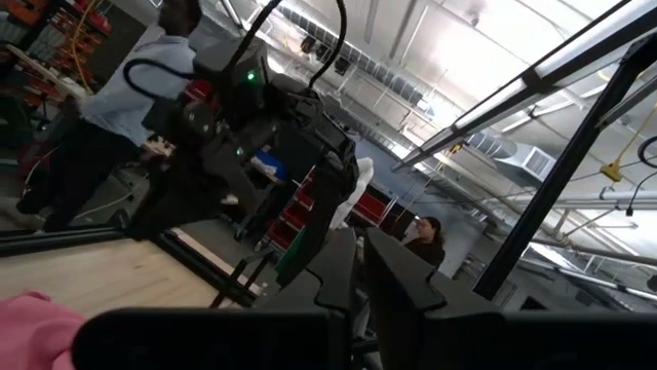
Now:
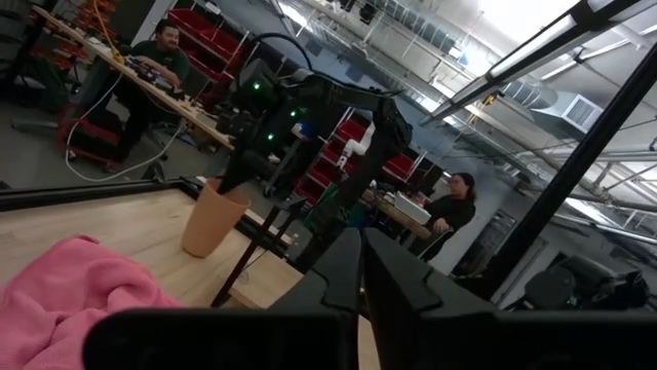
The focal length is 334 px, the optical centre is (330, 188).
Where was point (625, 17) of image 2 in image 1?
[567, 83]
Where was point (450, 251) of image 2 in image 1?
hidden
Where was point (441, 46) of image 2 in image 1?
[410, 98]
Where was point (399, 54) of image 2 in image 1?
[372, 104]
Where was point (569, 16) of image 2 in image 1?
[520, 80]
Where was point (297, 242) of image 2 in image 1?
[265, 292]
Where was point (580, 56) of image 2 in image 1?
[533, 112]
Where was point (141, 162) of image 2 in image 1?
[106, 204]
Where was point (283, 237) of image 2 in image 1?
[252, 287]
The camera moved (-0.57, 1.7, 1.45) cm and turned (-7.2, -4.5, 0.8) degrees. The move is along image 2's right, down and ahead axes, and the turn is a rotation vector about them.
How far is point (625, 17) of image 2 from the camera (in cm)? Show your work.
Match in image 1: (567, 83)
Lens distortion: small
With the camera's turn undone = (567, 83) rotated by (7.2, 4.5, -0.8) degrees = (621, 22)
Disparity in y = 22 - 17 = 5 px, too small to triangulate
Depth by eye ≈ 155.5 cm
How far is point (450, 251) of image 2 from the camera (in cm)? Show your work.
Match in image 1: hidden, so can't triangulate
Depth by eye ≈ 469.8 cm
